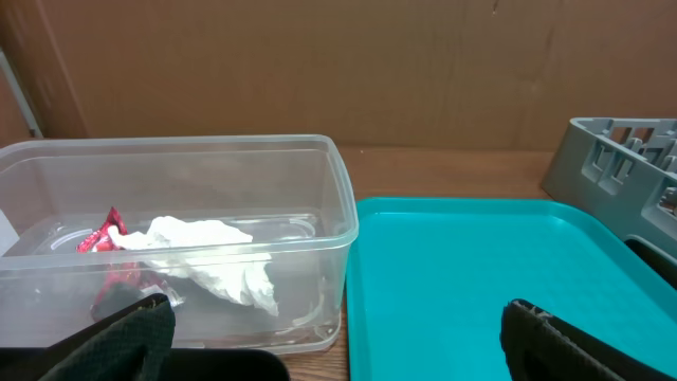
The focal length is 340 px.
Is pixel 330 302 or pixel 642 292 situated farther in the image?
pixel 642 292

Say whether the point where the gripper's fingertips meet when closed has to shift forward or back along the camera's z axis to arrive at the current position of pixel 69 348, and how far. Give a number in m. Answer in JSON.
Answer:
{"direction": "back", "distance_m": 0.033}

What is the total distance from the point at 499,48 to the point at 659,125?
0.806ft

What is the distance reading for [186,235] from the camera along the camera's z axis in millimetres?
296

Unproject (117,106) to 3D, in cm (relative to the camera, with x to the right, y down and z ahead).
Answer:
(-39.5, -15.2, 60.5)

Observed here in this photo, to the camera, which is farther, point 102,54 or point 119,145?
point 102,54

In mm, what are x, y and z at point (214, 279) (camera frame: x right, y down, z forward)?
(-85, 59, 230)

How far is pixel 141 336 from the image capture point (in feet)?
0.263

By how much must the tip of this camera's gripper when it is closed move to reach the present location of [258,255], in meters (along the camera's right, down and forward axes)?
(-0.052, 0.007, 0.126)

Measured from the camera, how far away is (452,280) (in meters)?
0.337

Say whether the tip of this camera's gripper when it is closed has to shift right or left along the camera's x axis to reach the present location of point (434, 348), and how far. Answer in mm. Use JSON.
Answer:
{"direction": "right", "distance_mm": 76}

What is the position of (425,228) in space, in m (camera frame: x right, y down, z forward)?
(0.102, 0.043, 0.410)

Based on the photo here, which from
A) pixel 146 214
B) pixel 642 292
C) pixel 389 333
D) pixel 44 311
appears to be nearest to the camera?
pixel 44 311

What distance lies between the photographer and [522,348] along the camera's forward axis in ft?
0.282

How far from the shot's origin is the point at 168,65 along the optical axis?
563mm

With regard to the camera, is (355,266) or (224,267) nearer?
(224,267)

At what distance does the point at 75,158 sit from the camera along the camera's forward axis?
34.3cm

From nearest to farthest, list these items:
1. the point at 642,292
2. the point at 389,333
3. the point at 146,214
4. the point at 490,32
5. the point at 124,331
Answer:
1. the point at 124,331
2. the point at 389,333
3. the point at 642,292
4. the point at 146,214
5. the point at 490,32

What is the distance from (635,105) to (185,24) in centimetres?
76.5

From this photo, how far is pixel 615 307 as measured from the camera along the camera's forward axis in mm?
312

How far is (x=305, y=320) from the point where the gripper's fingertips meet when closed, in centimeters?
18.5

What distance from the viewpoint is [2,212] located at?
30.8 centimetres

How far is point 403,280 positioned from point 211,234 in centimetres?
18.5

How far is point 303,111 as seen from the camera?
597 mm

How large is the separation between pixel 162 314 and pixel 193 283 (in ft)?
0.493

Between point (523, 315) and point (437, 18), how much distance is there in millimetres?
532

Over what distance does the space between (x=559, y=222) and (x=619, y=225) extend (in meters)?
0.060
